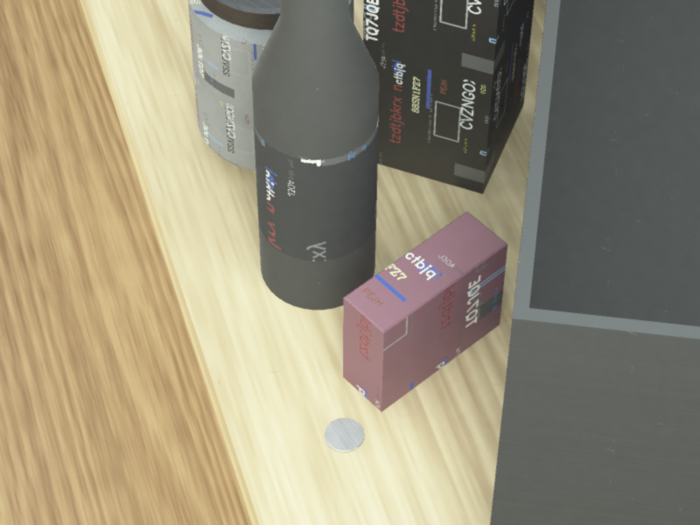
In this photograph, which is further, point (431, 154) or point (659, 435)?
point (431, 154)

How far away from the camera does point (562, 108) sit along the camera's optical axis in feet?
3.70

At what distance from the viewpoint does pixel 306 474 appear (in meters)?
0.98

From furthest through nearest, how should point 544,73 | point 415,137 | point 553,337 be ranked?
point 415,137 > point 544,73 > point 553,337

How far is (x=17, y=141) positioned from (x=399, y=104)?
102.1 centimetres

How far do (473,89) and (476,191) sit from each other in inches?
3.01

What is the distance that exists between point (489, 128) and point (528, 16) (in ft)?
0.22

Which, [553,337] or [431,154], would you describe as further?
[431,154]

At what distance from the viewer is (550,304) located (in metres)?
1.04

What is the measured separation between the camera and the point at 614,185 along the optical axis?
42.94 inches

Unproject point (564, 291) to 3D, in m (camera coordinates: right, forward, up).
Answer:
(0.111, 1.045, -0.015)

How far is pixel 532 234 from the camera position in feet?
2.58

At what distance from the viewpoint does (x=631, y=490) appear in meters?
0.84

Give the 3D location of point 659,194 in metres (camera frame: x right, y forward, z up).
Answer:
(0.166, 1.087, 0.036)

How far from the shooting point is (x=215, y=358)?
1.02m

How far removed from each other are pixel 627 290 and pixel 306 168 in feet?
0.64

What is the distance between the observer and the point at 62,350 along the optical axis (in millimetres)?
1854

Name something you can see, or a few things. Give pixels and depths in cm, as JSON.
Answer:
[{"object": "box", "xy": [423, 311], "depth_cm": 96.3}]
